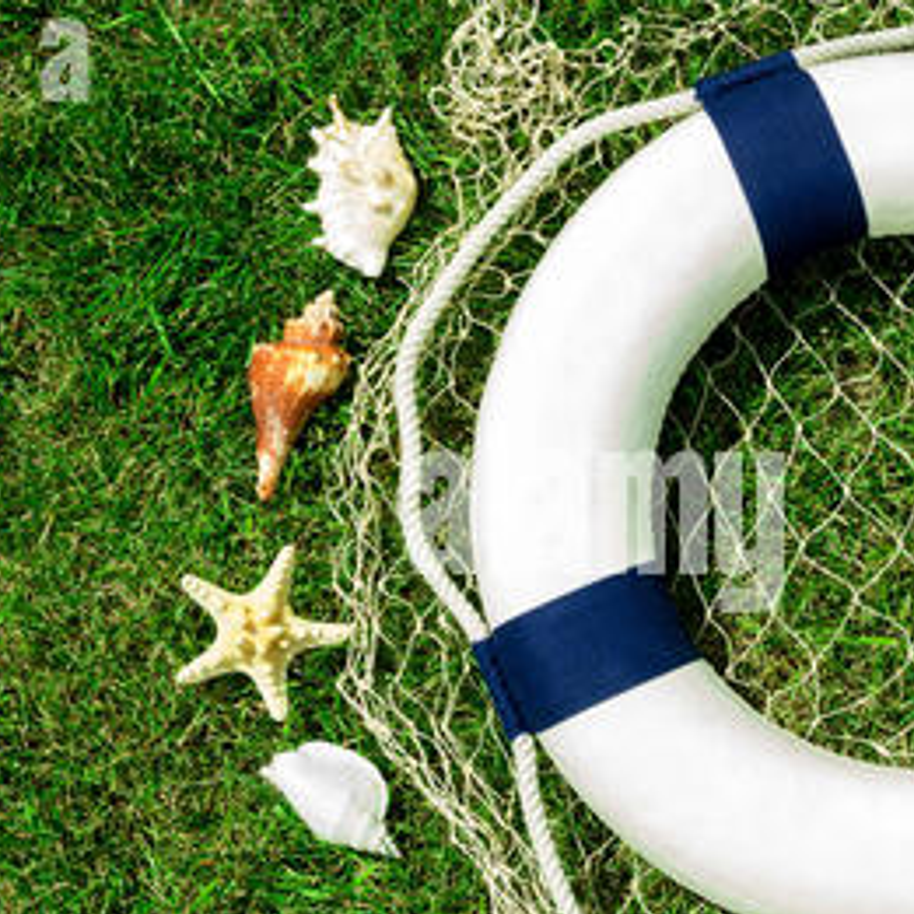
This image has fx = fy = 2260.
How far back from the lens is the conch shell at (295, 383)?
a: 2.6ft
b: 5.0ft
b: 5.0ft
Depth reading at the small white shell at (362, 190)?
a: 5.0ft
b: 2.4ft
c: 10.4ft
a: 5.0ft
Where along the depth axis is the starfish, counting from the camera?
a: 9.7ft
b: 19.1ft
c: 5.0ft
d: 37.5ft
c: 5.0ft
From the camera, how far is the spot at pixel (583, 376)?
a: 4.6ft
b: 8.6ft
a: 4.6ft
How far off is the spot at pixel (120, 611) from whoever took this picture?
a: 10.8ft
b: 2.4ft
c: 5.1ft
c: 5.1ft
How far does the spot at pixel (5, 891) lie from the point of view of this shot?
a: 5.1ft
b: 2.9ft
a: 5.1ft
